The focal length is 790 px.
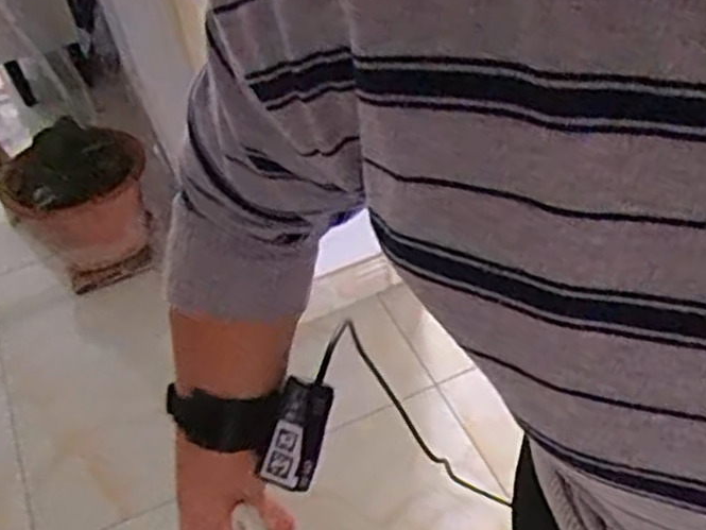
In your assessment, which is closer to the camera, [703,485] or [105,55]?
[703,485]

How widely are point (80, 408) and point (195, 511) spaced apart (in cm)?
107.8

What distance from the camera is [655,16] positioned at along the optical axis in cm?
19.6

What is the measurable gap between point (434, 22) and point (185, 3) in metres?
1.043

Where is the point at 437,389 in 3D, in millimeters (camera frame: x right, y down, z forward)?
(168, 245, 1536)

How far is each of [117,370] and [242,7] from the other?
4.530ft

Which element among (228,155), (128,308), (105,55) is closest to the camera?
(228,155)

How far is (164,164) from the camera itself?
180.6 cm

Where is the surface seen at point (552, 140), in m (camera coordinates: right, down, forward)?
(0.057, -0.035, 0.225)

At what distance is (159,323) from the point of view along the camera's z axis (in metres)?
1.659

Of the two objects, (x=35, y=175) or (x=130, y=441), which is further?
(x=35, y=175)

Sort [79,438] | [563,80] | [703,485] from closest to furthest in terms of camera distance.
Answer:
[563,80] < [703,485] < [79,438]

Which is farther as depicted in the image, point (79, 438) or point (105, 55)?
point (105, 55)

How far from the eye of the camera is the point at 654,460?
248 millimetres

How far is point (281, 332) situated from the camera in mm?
519

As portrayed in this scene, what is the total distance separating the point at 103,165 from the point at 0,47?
0.415 meters

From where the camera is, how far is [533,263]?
0.245 m

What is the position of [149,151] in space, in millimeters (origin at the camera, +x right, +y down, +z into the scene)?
(-440, -242, 1796)

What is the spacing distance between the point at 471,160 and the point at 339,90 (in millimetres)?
68

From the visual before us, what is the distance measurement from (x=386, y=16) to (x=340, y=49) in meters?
0.036

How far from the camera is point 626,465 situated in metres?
0.256

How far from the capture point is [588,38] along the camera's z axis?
0.208 metres

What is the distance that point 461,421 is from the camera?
1.479m
